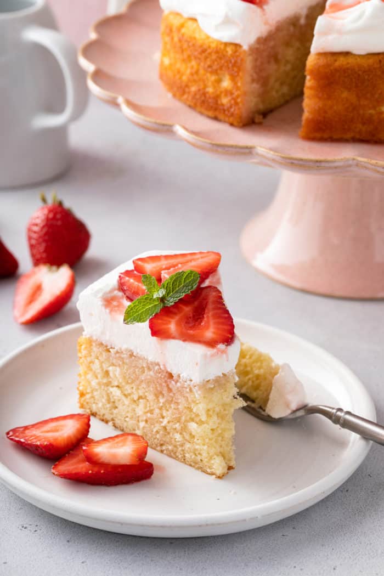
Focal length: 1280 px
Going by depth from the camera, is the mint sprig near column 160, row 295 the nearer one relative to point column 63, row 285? Yes.
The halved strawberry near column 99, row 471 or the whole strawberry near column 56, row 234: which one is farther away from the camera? The whole strawberry.
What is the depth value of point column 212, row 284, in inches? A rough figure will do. 22 in.
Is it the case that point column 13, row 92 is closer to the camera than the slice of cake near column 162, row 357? No.
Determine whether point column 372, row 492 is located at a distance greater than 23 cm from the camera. Yes.
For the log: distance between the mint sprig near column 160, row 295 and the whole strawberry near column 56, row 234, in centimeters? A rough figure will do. 19 cm.
